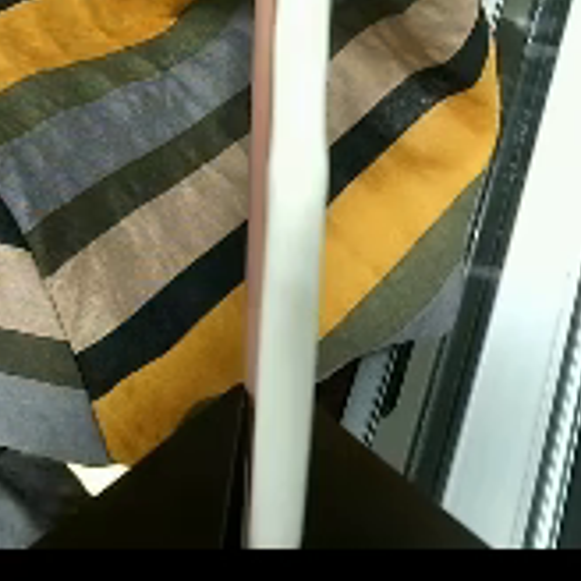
Query: How far is the spot at pixel [26, 469] from where the picture was taken? Answer in a sentence.
Result: It's 22.6 centimetres away.
Query: Can you tell how far the spot at pixel [384, 419] is from the camera? Answer in a sentence.
Result: The spot at pixel [384, 419] sits about 29.2 centimetres away.
Query: Estimate the distance from the camera to the spot at pixel [508, 433]. Tell me briefly.
Result: 29.6 centimetres or so.
Query: How far back from the lens is the spot at pixel [575, 331]? Answer in a sentence.
Result: It's about 31.2 centimetres away.
